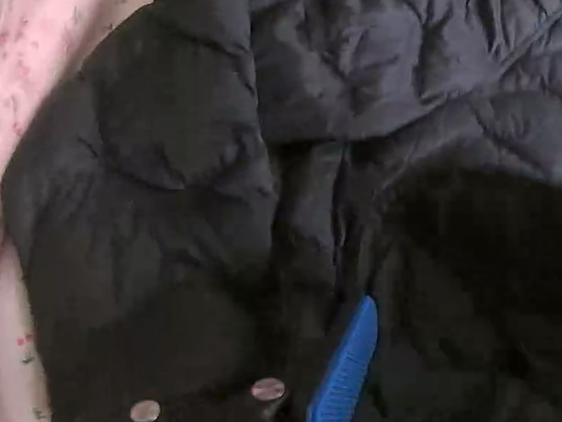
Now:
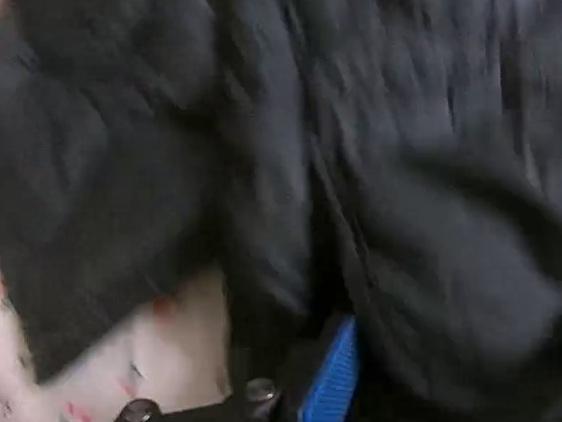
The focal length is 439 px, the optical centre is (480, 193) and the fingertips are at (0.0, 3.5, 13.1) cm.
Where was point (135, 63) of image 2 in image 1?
[199, 220]
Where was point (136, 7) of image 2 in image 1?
[207, 150]
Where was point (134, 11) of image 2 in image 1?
[205, 154]
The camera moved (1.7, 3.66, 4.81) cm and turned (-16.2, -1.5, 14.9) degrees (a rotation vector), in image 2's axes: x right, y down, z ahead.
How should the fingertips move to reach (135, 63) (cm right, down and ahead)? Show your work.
Match in image 1: (199, 220)
Lens distortion: too large to triangulate
Depth ≈ 11.3 cm
Right of the camera ≈ -12.0 cm
Down from the camera ≈ -4.5 cm
Offset = (right, down, depth) - fingertips = (-12.0, -4.5, 11.3) - (0.0, 3.5, 13.1) = (-12.0, -8.0, -1.8) cm
Between the fingers? no
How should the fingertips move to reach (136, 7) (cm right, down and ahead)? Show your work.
Match in image 1: (207, 150)
Lens distortion: too large to triangulate
Depth ≈ 11.4 cm
Right of the camera ≈ -12.8 cm
Down from the camera ≈ -6.9 cm
Offset = (right, down, depth) - fingertips = (-12.8, -6.9, 11.4) - (0.0, 3.5, 13.1) = (-12.8, -10.4, -1.7) cm
Between the fingers? no
